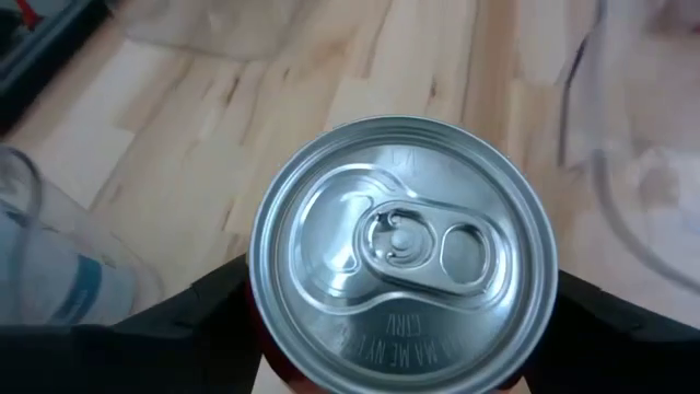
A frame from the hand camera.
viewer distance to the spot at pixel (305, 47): 30.1 cm.
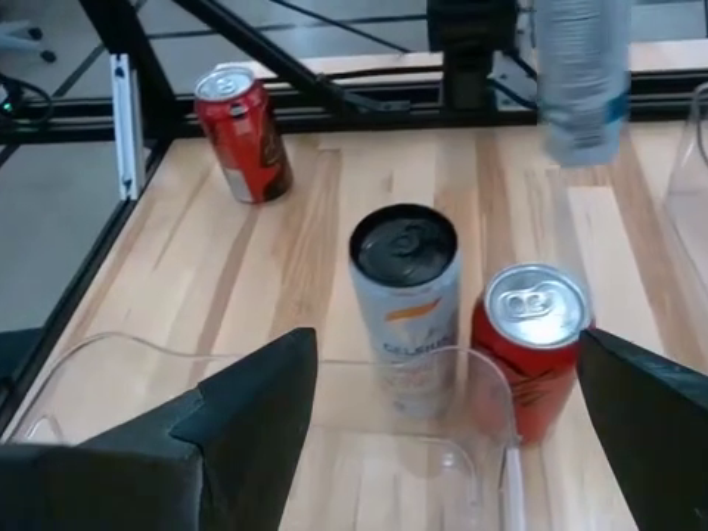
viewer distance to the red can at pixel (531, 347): 22.6 cm.
